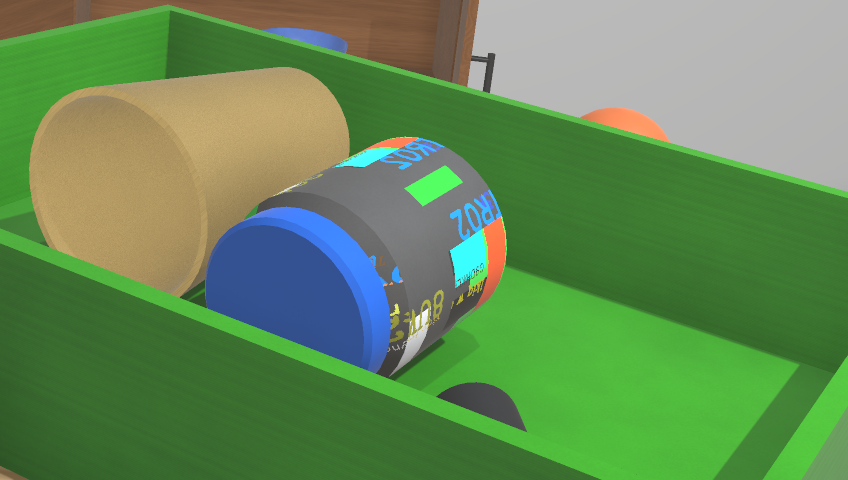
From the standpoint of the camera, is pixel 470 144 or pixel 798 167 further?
pixel 798 167

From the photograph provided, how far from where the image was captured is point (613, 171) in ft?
1.879

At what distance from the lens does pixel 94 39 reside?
24.56 inches

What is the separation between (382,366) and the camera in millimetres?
462

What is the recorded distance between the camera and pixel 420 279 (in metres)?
0.458

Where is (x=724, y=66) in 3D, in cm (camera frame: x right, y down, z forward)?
(72.3, -41.7, 330.9)

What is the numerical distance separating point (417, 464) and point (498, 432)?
0.025 m

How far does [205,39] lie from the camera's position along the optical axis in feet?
2.163

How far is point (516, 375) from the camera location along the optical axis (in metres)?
0.515

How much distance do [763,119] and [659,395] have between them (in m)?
2.977

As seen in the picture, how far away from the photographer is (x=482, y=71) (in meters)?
3.247

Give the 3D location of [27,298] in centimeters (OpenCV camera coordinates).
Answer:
(-11.4, 1.7, 39.7)

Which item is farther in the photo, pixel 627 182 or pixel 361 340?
pixel 627 182

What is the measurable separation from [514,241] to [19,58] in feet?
0.744

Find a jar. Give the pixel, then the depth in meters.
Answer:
[365,255], 0.445 meters

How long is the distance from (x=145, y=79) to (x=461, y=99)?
165 mm

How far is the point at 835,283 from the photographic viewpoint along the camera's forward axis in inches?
21.21

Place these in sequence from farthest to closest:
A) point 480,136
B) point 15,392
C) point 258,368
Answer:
point 480,136 > point 15,392 > point 258,368
